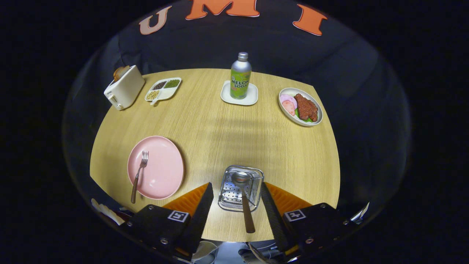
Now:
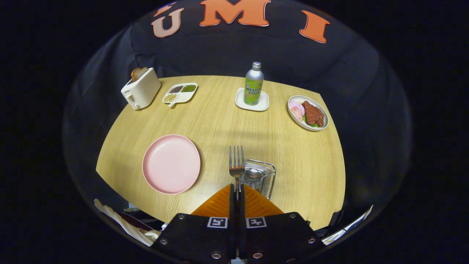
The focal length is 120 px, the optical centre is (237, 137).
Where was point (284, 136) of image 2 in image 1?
[275, 133]
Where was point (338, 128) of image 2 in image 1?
[333, 123]
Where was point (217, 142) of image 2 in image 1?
[201, 141]
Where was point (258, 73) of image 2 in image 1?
[244, 64]
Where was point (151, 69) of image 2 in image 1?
[134, 66]
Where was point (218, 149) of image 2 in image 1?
[203, 150]
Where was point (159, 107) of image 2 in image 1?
[142, 106]
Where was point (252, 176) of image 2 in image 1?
[239, 180]
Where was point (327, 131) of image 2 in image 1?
[321, 126]
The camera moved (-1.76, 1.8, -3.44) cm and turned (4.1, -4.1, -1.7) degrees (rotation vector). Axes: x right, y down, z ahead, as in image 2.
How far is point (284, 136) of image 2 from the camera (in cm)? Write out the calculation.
Same point in image 1: (275, 133)
Lens distortion: small
With the camera's turn undone = (275, 133) rotated by (-4.1, 4.1, 1.7) degrees = (285, 143)
Shift in y = 143 - 136 = 7 px, too small to triangulate
Depth: about 38.7 cm
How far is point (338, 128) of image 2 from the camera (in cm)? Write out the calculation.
Same point in image 1: (333, 123)
Lens distortion: too large to triangulate
Depth: about 70.6 cm
